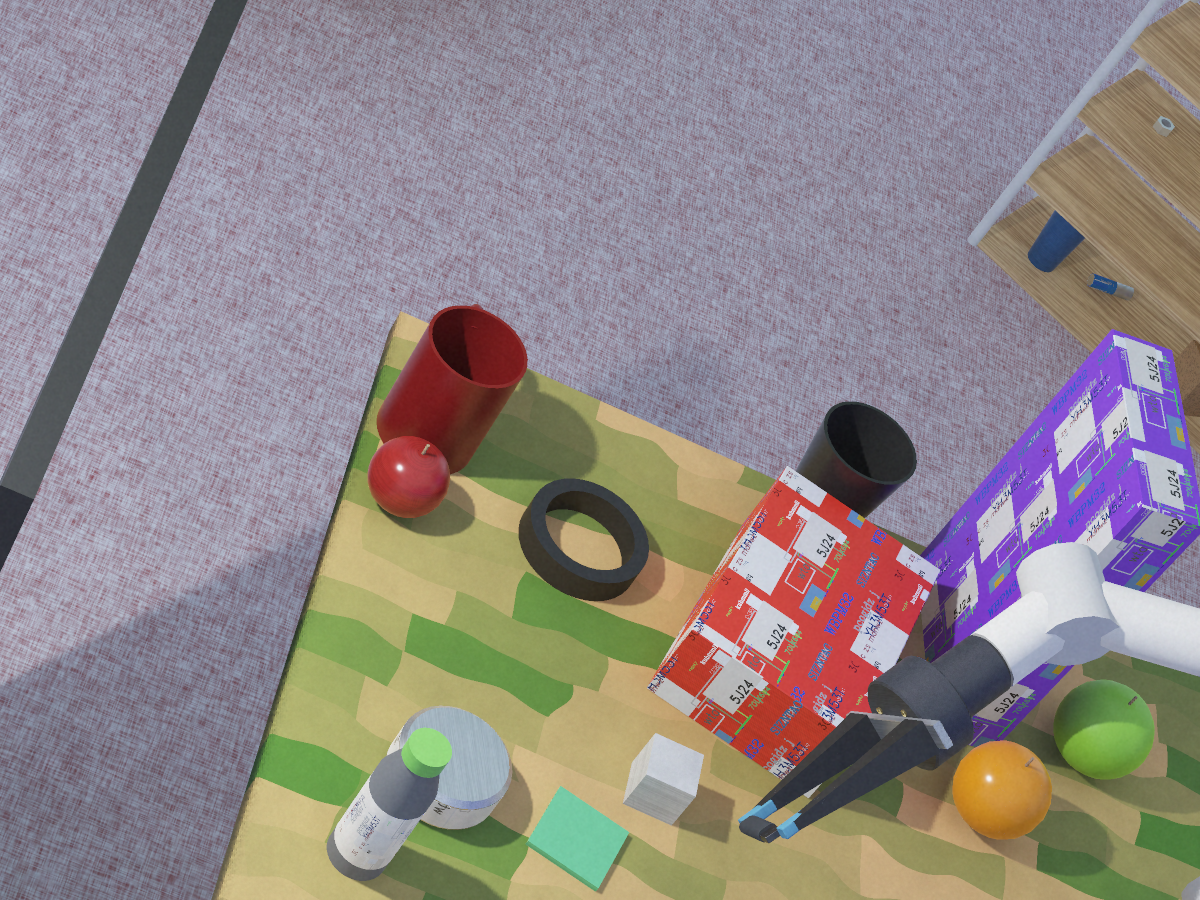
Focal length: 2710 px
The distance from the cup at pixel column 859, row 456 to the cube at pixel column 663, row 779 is 0.41 metres.
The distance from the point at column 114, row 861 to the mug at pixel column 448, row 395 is 0.93 metres.
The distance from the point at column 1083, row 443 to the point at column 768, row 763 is 0.34 metres.
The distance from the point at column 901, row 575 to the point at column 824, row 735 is 0.18 metres.
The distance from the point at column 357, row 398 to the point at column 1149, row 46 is 1.27 metres.
